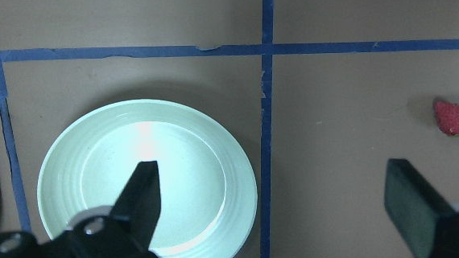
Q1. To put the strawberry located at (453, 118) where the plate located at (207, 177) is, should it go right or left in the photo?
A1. Left

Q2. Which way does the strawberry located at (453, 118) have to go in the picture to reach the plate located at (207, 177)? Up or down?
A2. Down

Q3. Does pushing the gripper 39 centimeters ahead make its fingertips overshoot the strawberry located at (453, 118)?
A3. Yes

